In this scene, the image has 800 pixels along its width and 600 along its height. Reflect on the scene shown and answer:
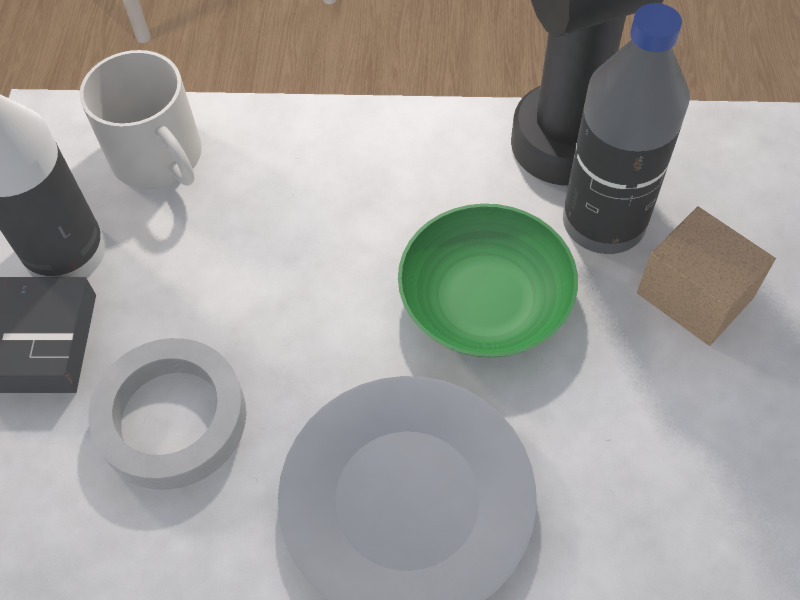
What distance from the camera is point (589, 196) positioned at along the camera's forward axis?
0.732m

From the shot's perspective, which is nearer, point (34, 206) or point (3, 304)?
point (34, 206)

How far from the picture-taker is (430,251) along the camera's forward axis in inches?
30.33

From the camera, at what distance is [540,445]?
70.1 cm

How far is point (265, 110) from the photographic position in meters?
0.870

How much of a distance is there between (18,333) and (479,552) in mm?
377

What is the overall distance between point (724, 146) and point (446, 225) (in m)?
0.261

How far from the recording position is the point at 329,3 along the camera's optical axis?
1.960 meters

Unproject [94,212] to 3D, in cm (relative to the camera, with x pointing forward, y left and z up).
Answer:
(81.8, 25.8, 7.4)

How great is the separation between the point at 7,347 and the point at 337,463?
0.262m

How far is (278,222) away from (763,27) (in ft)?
4.709

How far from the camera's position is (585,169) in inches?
28.16

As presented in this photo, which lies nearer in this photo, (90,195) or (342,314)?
(342,314)

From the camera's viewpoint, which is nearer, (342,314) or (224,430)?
(224,430)

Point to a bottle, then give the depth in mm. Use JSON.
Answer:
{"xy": [627, 136], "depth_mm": 660}

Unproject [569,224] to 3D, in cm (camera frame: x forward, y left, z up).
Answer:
(78.4, -13.7, 6.1)

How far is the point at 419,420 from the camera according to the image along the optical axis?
0.706m

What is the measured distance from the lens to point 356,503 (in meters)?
0.679
